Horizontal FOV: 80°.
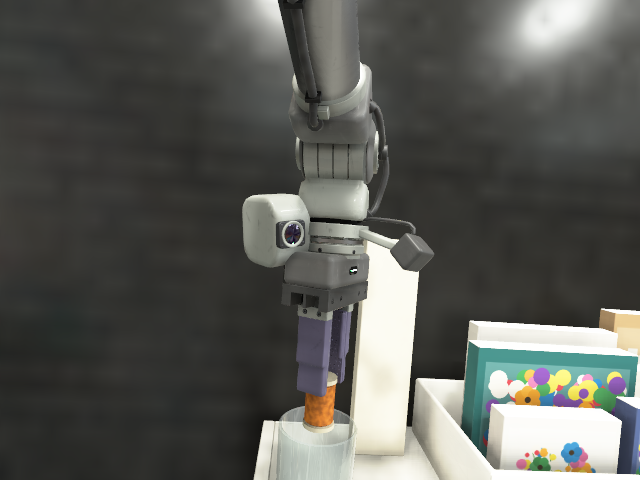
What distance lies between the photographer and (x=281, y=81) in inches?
24.16

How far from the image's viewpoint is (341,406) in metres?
0.638

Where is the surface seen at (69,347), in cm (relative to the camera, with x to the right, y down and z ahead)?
(-39.8, 17.1, 60.8)

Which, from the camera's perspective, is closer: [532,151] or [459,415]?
[459,415]

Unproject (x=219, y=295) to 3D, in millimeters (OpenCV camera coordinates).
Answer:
(-163, 90, 620)

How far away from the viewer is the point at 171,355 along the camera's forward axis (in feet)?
2.028

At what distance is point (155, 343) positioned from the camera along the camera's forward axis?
61.6cm

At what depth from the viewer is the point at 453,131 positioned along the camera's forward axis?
24.94 inches

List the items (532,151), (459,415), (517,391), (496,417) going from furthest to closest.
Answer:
(532,151) → (459,415) → (517,391) → (496,417)

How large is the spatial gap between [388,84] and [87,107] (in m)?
0.478

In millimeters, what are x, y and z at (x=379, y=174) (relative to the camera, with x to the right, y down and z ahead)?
(98, -108, 628)

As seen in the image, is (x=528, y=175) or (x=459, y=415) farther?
(x=528, y=175)

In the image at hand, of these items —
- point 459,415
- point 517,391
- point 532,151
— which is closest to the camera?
point 517,391

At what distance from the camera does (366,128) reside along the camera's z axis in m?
0.309

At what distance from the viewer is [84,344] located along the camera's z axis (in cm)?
60.9

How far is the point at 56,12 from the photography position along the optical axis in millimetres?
590

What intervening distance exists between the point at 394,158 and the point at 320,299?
370 mm

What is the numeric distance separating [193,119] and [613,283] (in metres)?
0.757

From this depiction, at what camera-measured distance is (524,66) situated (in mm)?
637

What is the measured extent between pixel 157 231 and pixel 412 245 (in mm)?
447

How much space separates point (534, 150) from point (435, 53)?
0.232 meters

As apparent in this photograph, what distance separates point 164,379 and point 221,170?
35.0cm
